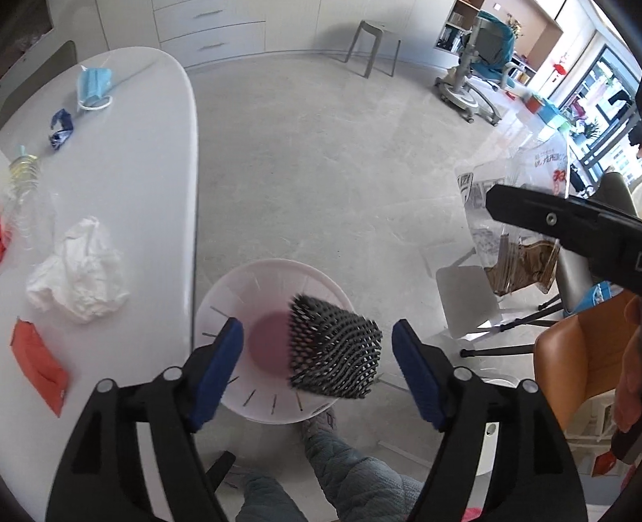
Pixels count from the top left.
Q: Estimate the real-world distance between pixel (x=523, y=326) and pixel (x=282, y=406). A rough figure will do.
A: 137 centimetres
Q: Compared with pixel (x=481, y=351), is pixel (x=225, y=170) farther from the camera?
A: Yes
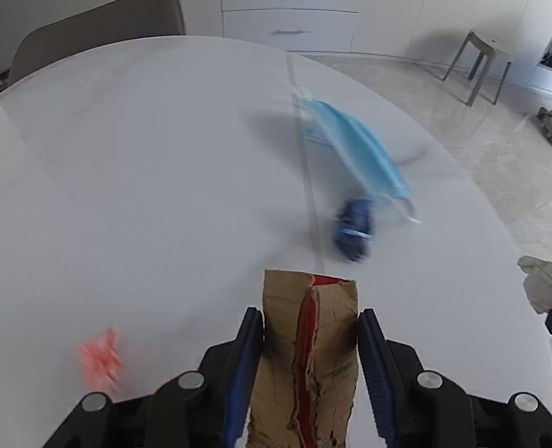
Q: Estimate the real-world distance between pixel (x=532, y=252) and pixel (x=160, y=219). A rough figure will do.
A: 151 centimetres
Q: Compared with pixel (x=160, y=219), is pixel (x=461, y=339) farther from the camera?
A: No
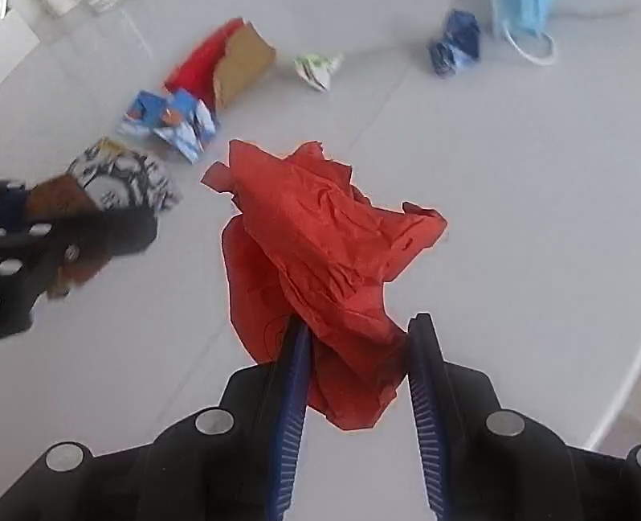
Q: Estimate the real-world distance between pixel (x=285, y=408) and pixel (x=202, y=445). A rough figure will do.
A: 2 centimetres
Q: Compared with pixel (x=249, y=309), is pixel (x=487, y=36) farther from the camera?
A: Yes
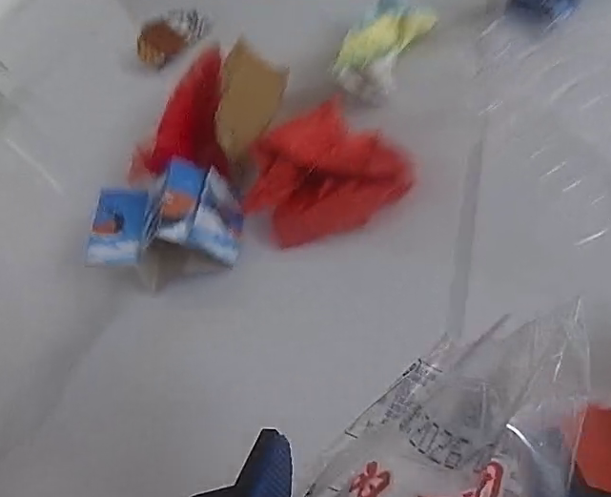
Q: Estimate the real-world distance between pixel (x=506, y=280) and pixel (x=295, y=412). A rough figure will do.
A: 11 centimetres
Q: Compared with pixel (x=51, y=391), is pixel (x=506, y=280) farther from the camera?
A: No
